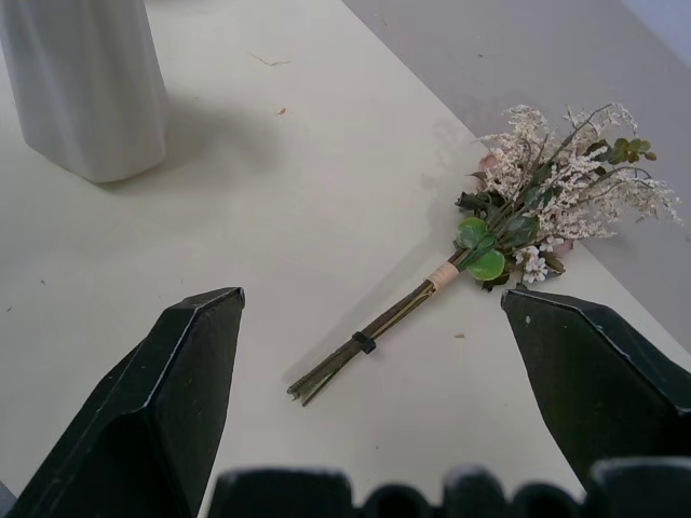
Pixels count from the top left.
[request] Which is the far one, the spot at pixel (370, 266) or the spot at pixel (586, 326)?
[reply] the spot at pixel (370, 266)
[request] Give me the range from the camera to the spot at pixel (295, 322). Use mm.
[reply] 275 mm
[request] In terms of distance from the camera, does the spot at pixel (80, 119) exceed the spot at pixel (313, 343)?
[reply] no
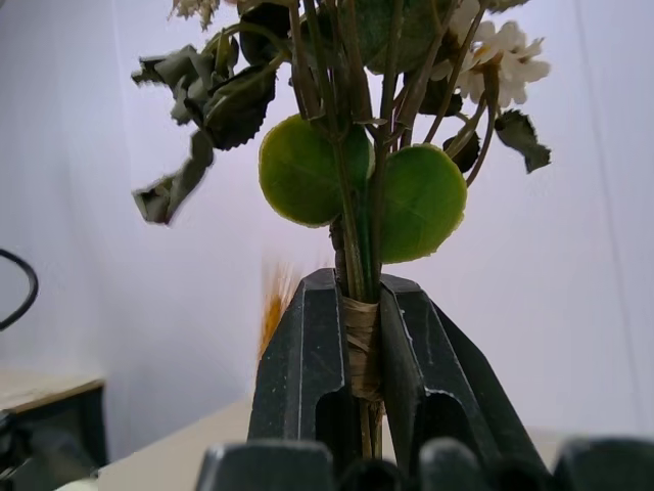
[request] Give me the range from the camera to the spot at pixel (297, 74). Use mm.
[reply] 84 mm
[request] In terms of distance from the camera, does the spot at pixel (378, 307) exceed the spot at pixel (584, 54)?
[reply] no
